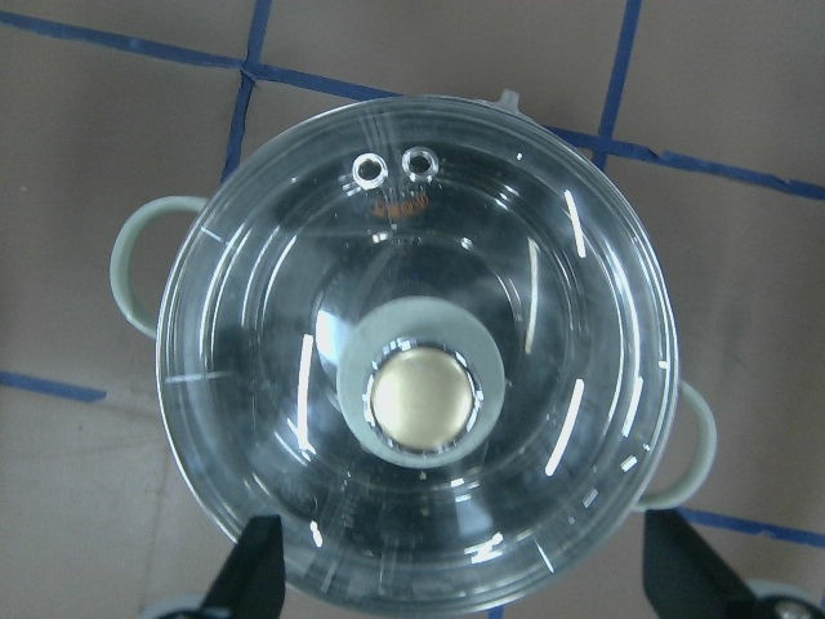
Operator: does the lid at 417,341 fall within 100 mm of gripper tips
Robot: Yes
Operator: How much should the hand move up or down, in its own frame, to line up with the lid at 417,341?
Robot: 39 mm up
